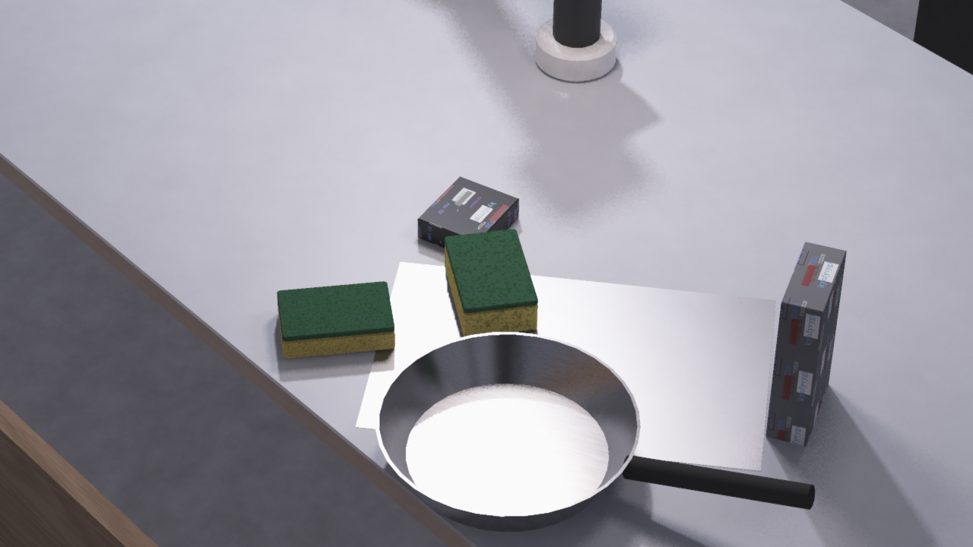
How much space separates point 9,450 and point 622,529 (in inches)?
21.27

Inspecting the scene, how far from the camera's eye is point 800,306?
214.7cm

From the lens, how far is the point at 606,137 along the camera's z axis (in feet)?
8.55

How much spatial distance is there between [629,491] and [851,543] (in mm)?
203

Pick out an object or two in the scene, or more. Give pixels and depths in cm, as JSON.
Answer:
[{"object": "sponge", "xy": [336, 319], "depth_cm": 233.4}]

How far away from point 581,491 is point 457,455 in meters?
0.12

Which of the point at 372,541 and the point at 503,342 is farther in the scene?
the point at 372,541

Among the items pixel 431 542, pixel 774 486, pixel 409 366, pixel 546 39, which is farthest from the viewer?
pixel 431 542

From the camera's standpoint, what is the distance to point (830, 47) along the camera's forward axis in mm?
2736

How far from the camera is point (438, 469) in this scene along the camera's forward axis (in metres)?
2.22

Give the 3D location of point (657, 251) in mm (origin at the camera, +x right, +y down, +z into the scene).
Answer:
(173, -22, 2461)

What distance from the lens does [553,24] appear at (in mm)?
2680

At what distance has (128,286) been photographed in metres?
3.82

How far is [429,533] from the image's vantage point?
3421 millimetres

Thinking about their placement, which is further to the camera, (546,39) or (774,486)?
(546,39)

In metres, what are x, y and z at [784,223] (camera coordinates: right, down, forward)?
(0.305, -0.051, 2.497)

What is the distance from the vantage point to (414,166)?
256.4cm

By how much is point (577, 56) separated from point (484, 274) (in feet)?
1.27
